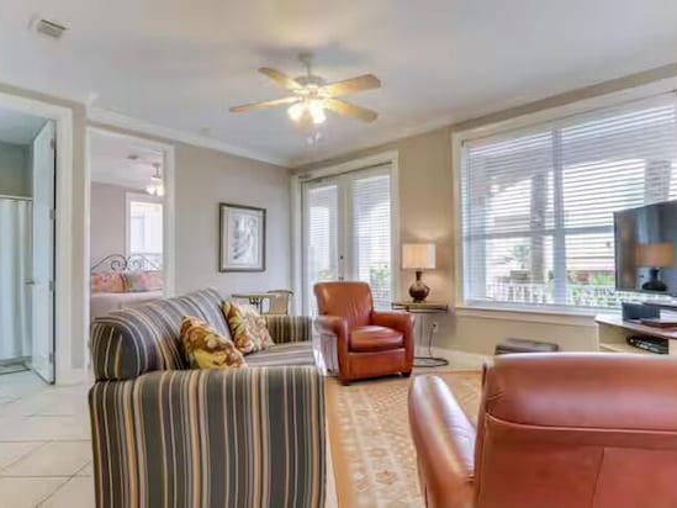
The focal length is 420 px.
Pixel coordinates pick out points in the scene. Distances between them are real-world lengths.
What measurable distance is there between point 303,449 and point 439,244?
342 centimetres

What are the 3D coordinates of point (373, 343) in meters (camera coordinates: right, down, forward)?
(0.30, 0.78, 3.71)

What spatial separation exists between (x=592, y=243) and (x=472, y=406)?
5.98 feet

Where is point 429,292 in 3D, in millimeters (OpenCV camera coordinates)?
(1011, 432, 4727)

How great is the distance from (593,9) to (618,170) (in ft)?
4.66

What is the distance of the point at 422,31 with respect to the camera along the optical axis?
2.86 meters

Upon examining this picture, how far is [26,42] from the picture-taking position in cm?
286

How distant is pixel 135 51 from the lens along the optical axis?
3.03m

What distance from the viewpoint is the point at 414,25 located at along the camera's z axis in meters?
2.78

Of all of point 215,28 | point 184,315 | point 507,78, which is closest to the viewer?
point 184,315

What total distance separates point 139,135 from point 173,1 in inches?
93.5

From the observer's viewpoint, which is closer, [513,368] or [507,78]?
[513,368]

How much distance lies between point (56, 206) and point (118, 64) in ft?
4.49

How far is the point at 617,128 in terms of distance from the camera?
3574mm

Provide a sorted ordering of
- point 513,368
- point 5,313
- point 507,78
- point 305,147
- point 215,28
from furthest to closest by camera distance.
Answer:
point 305,147
point 5,313
point 507,78
point 215,28
point 513,368

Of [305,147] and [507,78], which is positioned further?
[305,147]

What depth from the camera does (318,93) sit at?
3062 millimetres

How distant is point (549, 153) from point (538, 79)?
0.67 meters

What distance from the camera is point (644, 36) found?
3.02 meters

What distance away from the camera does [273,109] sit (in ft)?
13.9

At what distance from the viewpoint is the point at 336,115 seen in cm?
443

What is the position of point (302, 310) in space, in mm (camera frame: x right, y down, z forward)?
(-524, 814, 6121)

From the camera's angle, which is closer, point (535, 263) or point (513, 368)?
point (513, 368)
